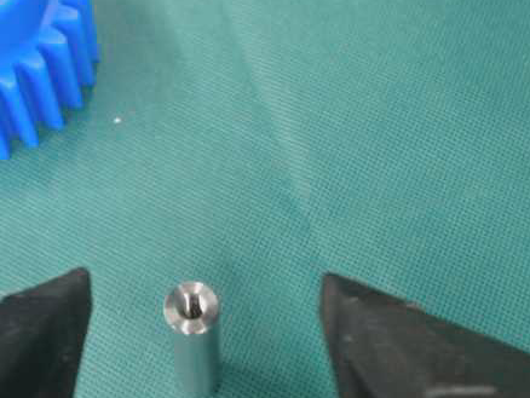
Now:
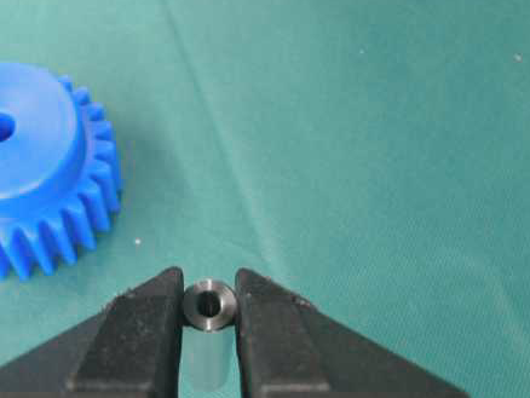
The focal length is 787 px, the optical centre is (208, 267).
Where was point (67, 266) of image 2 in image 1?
[26, 149]
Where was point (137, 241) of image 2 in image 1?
[116, 119]
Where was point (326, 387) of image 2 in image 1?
on the gripper
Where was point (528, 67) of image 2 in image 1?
out of view
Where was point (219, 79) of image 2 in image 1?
out of view
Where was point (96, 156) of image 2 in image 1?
[62, 1]
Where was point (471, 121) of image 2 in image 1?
out of view
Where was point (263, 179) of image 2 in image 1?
[277, 48]
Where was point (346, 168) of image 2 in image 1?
[382, 35]
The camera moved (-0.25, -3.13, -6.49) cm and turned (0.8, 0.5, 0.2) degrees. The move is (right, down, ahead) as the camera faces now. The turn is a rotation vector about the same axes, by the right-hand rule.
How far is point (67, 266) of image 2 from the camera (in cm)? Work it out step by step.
Match in image 1: (26, 149)
Lens distortion: small
Corrected for the turn = (26, 149) rotated by (-0.8, -0.5, -0.2) degrees = (19, 161)
Disparity in y = 161 − 266 = -105 px
Pixels from centre = 161 − 267 = -106 px
Depth = (focal length × move down − pixels from centre × move ahead) ÷ disparity = (787 × (-3.13) − (-106) × (-6.49)) ÷ (-105) = (-2463.31 − 687.94) ÷ (-105) = -3151.25 ÷ (-105) = 30.0 cm
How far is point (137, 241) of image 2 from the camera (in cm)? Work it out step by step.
Match in image 1: (116, 119)
Lens distortion: small
Corrected for the turn = (116, 119) rotated by (-0.8, -0.5, -0.2) degrees = (109, 131)
Disparity in y = 131 − 241 = -110 px
Pixels from centre = 131 − 267 = -136 px
Depth = (focal length × move down − pixels from centre × move ahead) ÷ disparity = (787 × (-3.13) − (-136) × (-6.49)) ÷ (-110) = (-2463.31 − 882.64) ÷ (-110) = -3345.95 ÷ (-110) = 30.4 cm
